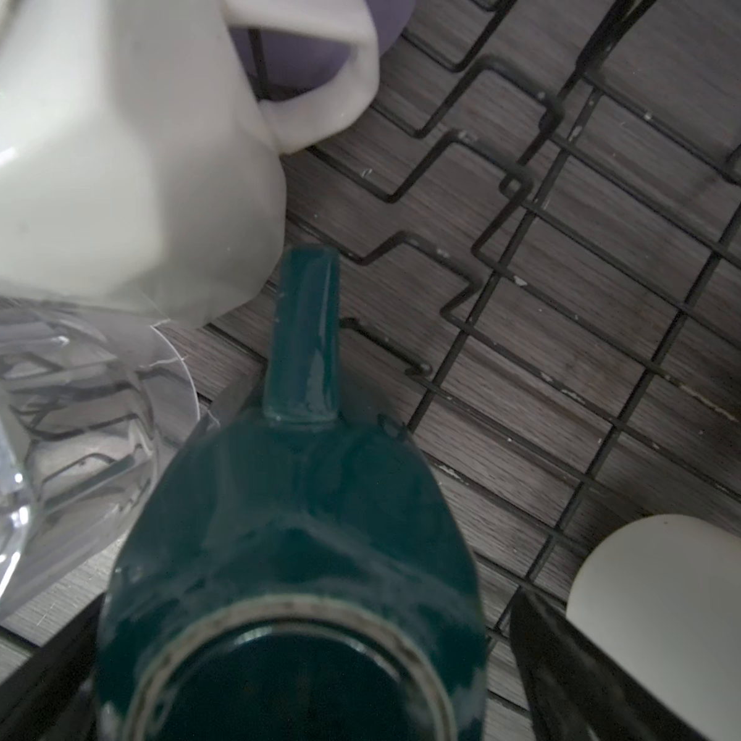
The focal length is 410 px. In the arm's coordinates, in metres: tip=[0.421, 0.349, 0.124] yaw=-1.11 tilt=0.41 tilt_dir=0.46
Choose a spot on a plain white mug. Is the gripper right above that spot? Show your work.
Plain white mug: pixel (56, 140)
Spot straight below the gripper: (327, 483)
Offset right in the picture ~ -0.033 m
Offset up in the picture ~ 0.078 m
Picture right, in the arm's axes = (cos(yaw), sin(yaw)) = (cos(-1.11), sin(-1.11)) = (0.445, -0.896)
Picture up, in the arm's axes = (-sin(yaw), cos(yaw)) = (0.896, 0.445)
Move = offset right * picture right + offset up * picture up = -0.033 * (0.445, -0.896) + 0.078 * (0.896, 0.445) = (0.055, 0.064) m
New position = tip + move = (0.421, 0.349) + (0.055, 0.064) = (0.476, 0.413) m
Length of the move = sqrt(0.055**2 + 0.064**2) = 0.084 m
Lined up (within 0.02 m)? 0.084 >= 0.02, so no
